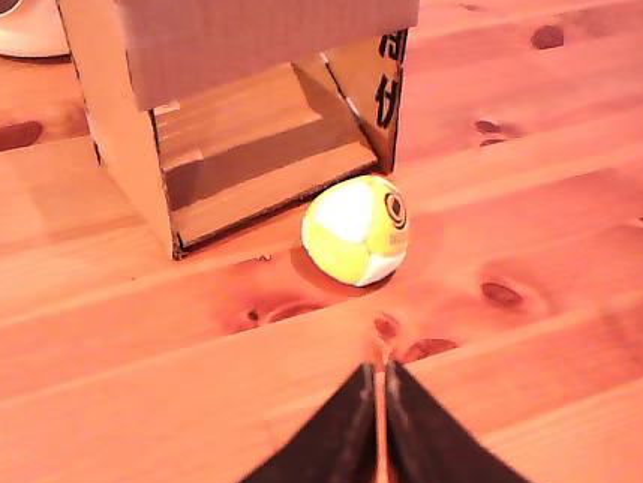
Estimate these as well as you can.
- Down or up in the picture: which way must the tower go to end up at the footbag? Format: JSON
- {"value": "down"}
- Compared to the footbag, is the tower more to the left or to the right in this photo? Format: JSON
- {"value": "left"}
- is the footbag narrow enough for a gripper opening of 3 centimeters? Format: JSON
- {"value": false}
